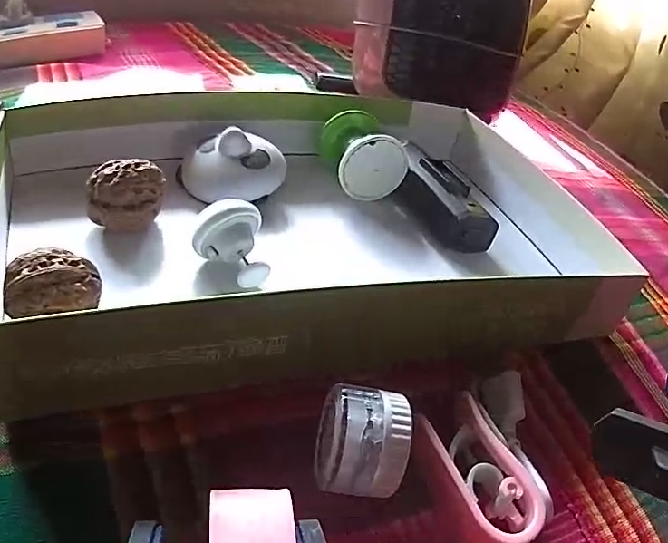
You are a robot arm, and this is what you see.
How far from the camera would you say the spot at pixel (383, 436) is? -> approximately 12.4 cm
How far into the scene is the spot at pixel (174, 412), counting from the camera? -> approximately 14.3 cm
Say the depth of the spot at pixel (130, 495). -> approximately 12.1 cm
